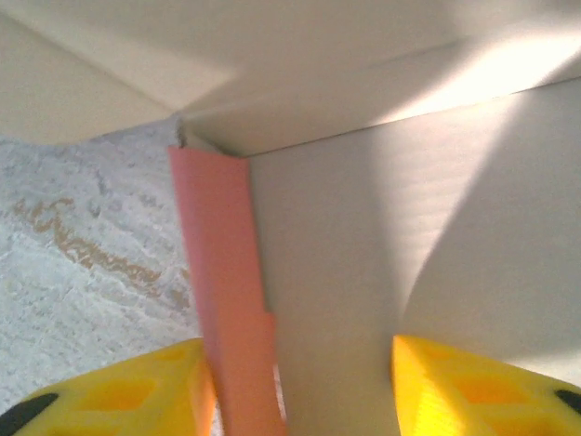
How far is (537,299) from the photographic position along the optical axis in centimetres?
10.5

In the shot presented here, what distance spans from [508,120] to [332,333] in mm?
85

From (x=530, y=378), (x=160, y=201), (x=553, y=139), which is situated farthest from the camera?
(x=160, y=201)

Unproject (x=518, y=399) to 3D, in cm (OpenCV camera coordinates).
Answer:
(3.9, 3.1, 6.1)

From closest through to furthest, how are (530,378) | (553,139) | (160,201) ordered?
1. (530,378)
2. (553,139)
3. (160,201)

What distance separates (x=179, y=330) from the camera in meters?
0.140

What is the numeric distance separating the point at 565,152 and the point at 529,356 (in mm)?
61

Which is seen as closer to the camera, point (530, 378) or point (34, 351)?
point (530, 378)

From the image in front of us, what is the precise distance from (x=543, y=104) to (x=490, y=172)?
24 millimetres

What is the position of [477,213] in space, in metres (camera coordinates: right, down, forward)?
(0.057, -0.001, 0.110)

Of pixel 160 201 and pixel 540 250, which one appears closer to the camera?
pixel 540 250

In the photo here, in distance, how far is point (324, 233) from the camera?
0.388 feet

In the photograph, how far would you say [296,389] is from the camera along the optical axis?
12.3cm

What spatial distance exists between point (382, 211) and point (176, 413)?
3.13 inches

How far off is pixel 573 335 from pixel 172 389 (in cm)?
10.9

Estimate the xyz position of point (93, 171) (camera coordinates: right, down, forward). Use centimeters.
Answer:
(-8.1, -1.9, 15.0)

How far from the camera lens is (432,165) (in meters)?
0.111

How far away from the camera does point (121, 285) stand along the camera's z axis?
5.72 inches

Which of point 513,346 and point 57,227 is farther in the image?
point 57,227

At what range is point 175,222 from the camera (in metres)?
0.143

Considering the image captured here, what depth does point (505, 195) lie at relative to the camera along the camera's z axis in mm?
108

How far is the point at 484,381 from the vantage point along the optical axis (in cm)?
6.8

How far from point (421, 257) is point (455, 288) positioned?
0.045ft
